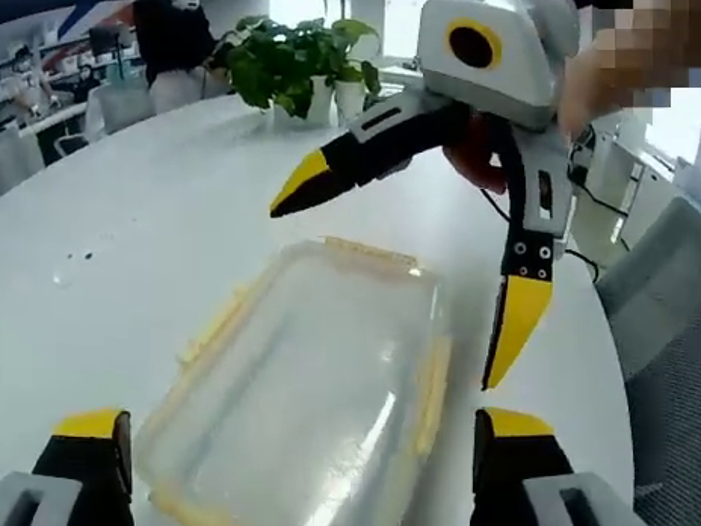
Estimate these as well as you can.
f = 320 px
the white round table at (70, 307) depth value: 22.1 centimetres.
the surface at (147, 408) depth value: 16.7 centimetres.
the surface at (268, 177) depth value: 46.5 centimetres.
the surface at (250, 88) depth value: 63.2 centimetres.
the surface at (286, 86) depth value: 61.0 centimetres.
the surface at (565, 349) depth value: 24.0 centimetres.
